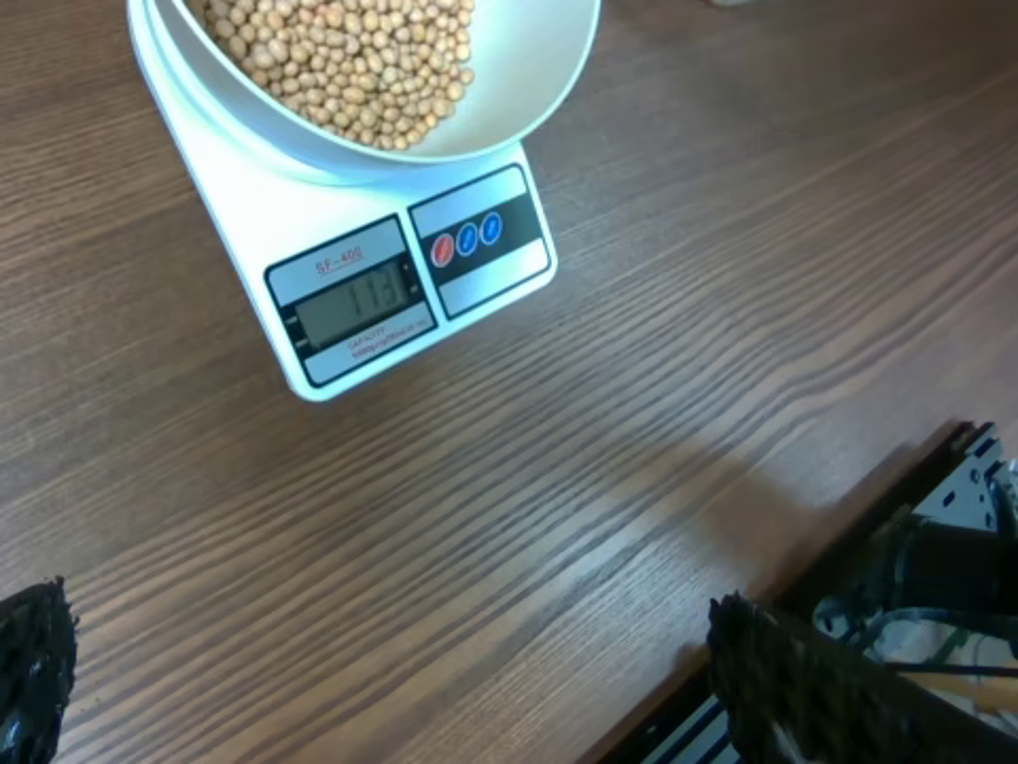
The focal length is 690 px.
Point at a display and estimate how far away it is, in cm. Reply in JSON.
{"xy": [344, 308], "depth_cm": 29.6}
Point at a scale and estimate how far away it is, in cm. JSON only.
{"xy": [380, 257], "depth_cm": 30.1}
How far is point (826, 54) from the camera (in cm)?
46.2
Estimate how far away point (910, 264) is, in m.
0.497
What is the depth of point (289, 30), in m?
0.244
